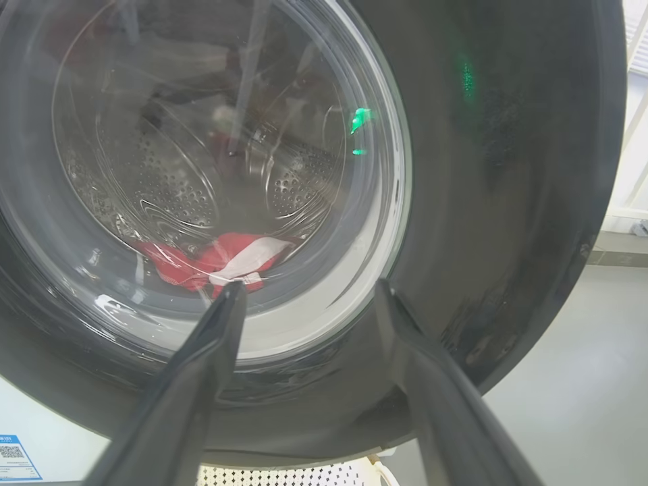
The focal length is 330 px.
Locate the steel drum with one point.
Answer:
(174, 188)

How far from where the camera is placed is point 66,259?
0.302 meters

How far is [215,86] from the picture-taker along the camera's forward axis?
298 millimetres

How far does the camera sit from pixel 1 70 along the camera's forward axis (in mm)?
223

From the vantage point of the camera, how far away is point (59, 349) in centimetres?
28.1

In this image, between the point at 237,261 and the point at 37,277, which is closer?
the point at 37,277

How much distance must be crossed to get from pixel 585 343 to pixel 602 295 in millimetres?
430

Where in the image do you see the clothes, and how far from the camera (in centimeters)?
[214,259], 37.9 centimeters

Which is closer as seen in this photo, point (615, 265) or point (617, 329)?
point (617, 329)

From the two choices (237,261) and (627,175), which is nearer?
(237,261)

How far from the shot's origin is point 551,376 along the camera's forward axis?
32.78 inches

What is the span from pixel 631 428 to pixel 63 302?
108.4 centimetres

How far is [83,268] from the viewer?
1.025 ft

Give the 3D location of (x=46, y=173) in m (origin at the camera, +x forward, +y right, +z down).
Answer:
(0.284, -0.251, -0.063)

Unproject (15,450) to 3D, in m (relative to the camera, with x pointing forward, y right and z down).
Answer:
(0.375, -0.398, 0.267)

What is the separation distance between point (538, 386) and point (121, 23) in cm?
101.9

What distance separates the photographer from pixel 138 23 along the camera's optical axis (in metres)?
0.251

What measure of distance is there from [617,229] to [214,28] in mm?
2140

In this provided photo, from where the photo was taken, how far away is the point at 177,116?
31.3cm
